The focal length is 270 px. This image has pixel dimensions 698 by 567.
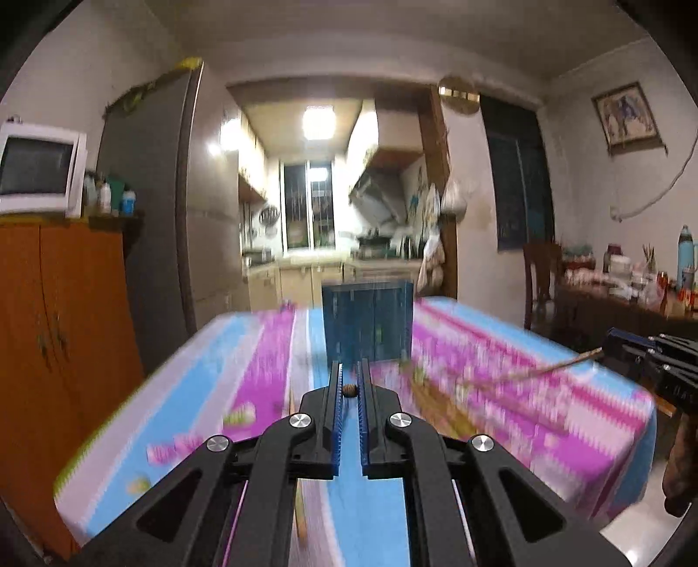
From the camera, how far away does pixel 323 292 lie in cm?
41.0

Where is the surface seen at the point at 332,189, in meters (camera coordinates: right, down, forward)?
(-0.227, -1.563, 3.704)

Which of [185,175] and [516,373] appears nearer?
[516,373]

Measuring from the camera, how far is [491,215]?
5.330ft

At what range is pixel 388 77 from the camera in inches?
53.85

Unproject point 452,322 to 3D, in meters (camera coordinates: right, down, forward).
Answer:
(0.261, 0.063, 0.634)

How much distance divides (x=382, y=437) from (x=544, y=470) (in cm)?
22.4

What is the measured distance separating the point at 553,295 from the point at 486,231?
2.713ft

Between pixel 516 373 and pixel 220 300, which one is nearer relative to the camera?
pixel 516 373

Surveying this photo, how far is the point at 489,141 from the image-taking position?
1595 mm

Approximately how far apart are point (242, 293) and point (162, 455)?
1242mm

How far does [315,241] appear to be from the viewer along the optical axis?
12.472 feet

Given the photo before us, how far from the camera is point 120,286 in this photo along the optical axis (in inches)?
27.61

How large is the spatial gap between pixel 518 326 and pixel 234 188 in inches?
85.41

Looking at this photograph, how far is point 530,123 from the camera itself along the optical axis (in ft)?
5.404

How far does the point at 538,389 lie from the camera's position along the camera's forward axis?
0.961 ft

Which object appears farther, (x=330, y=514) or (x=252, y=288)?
(x=252, y=288)

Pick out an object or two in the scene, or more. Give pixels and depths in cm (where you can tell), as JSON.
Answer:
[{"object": "blue slotted utensil holder", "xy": [367, 320], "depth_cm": 41.0}, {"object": "microwave", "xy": [39, 170]}, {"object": "orange cabinet", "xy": [57, 331]}, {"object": "fridge", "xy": [148, 196], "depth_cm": 77.8}, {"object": "cluttered side table", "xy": [628, 287]}]
